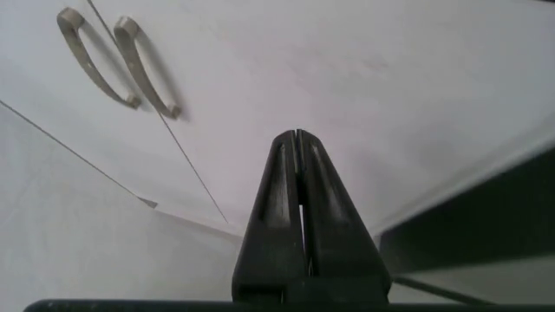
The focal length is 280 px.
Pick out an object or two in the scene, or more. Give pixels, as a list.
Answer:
- handles [142, 70]

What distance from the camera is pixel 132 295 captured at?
79.0 centimetres
